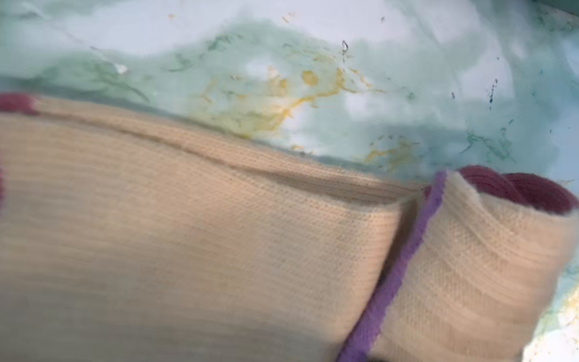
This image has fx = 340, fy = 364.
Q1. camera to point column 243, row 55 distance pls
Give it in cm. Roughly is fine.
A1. 10

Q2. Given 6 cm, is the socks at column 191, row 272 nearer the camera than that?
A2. no

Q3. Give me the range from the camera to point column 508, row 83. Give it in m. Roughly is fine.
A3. 0.14

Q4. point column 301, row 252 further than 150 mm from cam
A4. no

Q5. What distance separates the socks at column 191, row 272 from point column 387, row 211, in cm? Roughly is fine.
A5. 5

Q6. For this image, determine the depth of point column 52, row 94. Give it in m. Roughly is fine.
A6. 0.09

